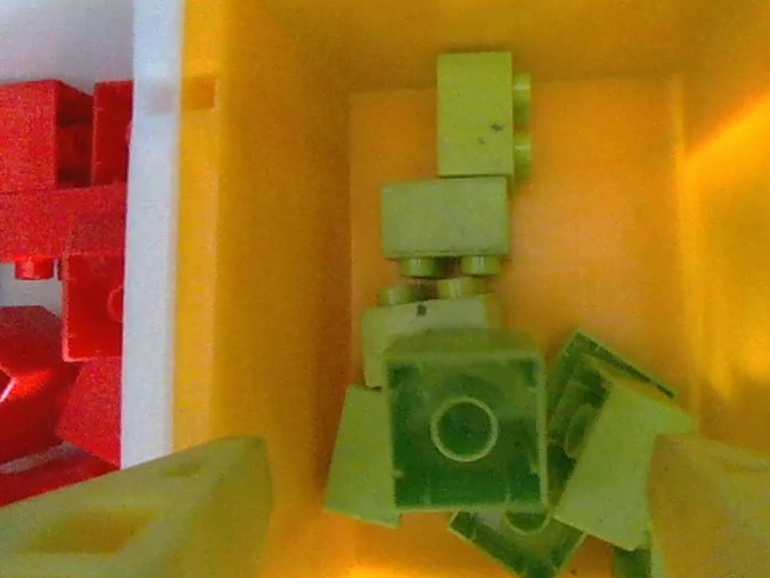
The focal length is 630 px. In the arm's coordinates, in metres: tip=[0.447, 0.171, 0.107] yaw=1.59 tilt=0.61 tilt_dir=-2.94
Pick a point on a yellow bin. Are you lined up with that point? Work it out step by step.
Yellow bin: pixel (766, 134)
Where the gripper would land if lowered vertically: (476, 435)
Gap right in the picture ≈ 0.056 m
Gap up in the picture ≈ 0.055 m
Picture right, in the arm's axes = (cos(yaw), sin(yaw)) = (cos(1.59), sin(1.59)) = (-0.019, 1.000)
Picture up, in the arm's axes = (-sin(yaw), cos(yaw)) = (-1.000, -0.019)
Move = gap right × picture right + gap up × picture up = 0.056 × (-0.019, 1.000) + 0.055 × (-1.000, -0.019) = (-0.056, 0.055) m
Goal = tip + move = (0.447, 0.171) + (-0.056, 0.055) = (0.391, 0.226) m
Distance to move = √((-0.056)² + 0.055²) = 0.078 m
Lined up (within 0.02 m)? 0.078 ≥ 0.02, so no
